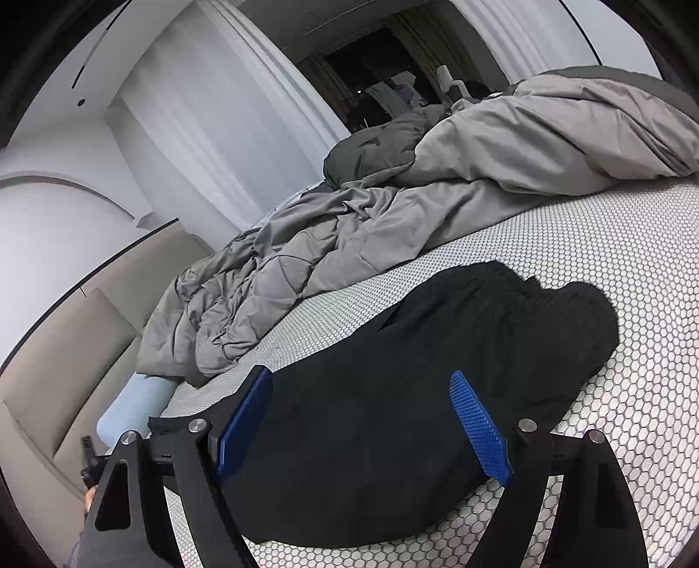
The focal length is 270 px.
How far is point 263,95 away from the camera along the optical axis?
1.273 meters

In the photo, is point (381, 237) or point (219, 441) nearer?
point (219, 441)

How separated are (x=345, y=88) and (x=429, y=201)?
3.770 meters

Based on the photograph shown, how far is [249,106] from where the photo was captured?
4.332 feet

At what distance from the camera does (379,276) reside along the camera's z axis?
0.532 metres

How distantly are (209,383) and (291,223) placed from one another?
498mm

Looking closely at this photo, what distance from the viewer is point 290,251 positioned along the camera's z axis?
67.7 centimetres

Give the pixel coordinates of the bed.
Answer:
(633, 271)

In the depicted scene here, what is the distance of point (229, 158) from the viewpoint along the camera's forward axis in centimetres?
153.3

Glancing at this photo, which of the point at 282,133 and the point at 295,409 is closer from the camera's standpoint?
the point at 295,409

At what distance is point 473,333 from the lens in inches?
9.51

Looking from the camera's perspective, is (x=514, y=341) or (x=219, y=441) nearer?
(x=219, y=441)

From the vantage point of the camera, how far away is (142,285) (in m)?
1.275

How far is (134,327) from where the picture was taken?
111.1cm

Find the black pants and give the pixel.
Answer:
(437,393)

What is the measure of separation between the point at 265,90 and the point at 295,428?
178.0 centimetres

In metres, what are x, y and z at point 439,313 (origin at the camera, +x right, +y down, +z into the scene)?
(0.091, 0.018, 0.285)

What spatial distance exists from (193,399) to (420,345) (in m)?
0.689

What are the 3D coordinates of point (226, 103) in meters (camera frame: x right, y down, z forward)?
(-0.874, -1.297, 1.298)
